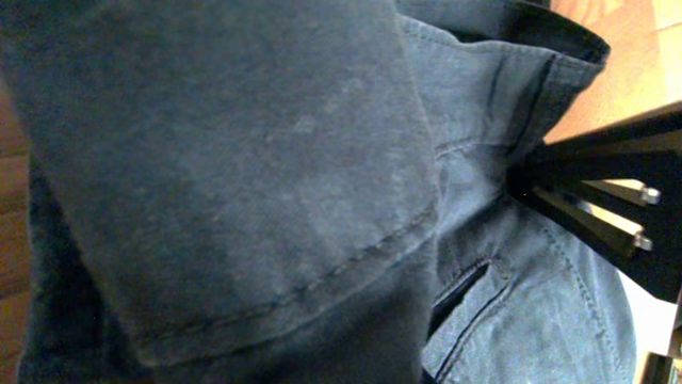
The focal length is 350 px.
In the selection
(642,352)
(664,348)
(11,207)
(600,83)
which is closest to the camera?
(11,207)

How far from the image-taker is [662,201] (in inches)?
4.73

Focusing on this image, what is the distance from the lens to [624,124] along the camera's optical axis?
14.5cm

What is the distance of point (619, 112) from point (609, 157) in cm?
32.8

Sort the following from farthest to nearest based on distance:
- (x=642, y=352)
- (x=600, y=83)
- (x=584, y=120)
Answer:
(x=642, y=352) → (x=600, y=83) → (x=584, y=120)

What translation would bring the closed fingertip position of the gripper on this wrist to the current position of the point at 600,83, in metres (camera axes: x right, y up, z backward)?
(0.254, 0.141, -0.242)

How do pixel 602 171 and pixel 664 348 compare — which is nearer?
pixel 602 171

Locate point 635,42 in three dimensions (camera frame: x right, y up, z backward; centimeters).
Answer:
(36.0, 18.6, -42.2)

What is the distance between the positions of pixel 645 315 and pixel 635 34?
337 millimetres

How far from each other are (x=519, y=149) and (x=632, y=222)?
0.188 ft

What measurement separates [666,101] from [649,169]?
0.556 m

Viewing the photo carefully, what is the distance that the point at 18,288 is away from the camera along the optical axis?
7.6cm

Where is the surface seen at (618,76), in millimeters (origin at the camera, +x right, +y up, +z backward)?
(304, 129, -378)

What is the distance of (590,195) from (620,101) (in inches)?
11.84

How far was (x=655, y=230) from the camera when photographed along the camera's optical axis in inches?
4.97

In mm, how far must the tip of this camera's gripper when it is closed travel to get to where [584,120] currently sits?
317

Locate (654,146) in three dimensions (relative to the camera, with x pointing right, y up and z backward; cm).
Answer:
(10.6, 1.6, -11.7)

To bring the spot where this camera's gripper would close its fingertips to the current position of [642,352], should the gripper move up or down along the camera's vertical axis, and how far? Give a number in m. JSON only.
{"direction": "down", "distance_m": 0.142}

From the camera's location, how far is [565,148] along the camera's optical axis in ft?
0.515

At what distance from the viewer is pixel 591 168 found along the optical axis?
0.443 ft

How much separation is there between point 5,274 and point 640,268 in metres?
0.199

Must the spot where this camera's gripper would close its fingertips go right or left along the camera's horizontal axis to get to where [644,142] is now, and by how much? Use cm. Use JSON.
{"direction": "right", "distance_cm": 11.0}

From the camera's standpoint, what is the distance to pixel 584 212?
0.508 feet

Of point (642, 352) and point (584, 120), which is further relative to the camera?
point (642, 352)

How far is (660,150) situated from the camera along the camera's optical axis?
0.367 feet

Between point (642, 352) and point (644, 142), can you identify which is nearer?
point (644, 142)

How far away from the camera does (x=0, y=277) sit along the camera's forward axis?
0.074m
